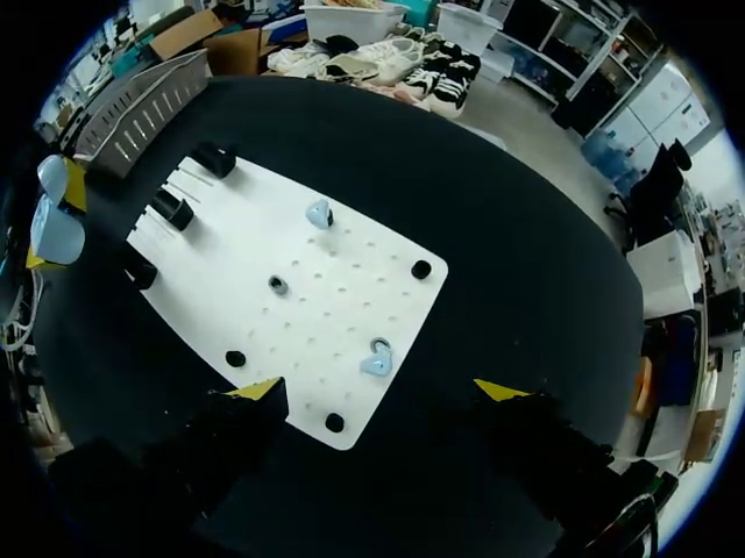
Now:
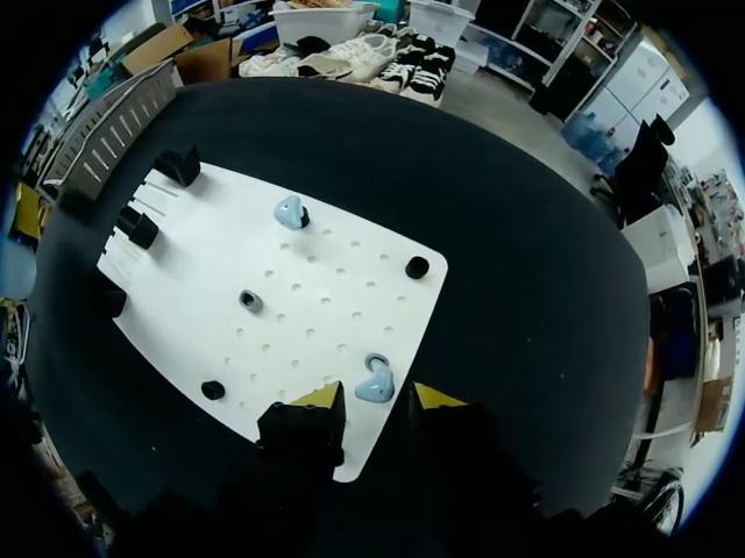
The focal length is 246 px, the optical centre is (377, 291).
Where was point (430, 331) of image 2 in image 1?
[427, 325]
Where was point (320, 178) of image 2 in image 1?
[344, 183]
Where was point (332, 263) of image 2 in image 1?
[350, 259]
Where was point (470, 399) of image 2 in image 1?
[457, 388]
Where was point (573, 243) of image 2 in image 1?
[569, 260]
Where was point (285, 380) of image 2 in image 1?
[301, 354]
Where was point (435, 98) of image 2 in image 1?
[457, 107]
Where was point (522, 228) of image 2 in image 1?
[520, 242]
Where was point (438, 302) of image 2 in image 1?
[436, 300]
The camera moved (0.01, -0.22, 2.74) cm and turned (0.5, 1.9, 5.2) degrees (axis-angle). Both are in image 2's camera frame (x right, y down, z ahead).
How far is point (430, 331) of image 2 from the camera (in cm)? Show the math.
In image 1: (427, 325)
Lens distortion: small
Without the rotation = (427, 325) rotated by (-0.5, -1.9, -5.2) degrees = (422, 323)
Parallax in x = 422 − 430 = -8 px, too small to triangulate
Depth ≈ 15.1 cm
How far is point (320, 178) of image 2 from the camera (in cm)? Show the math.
In image 1: (344, 183)
Lens distortion: too large to triangulate
Depth ≈ 16.9 cm
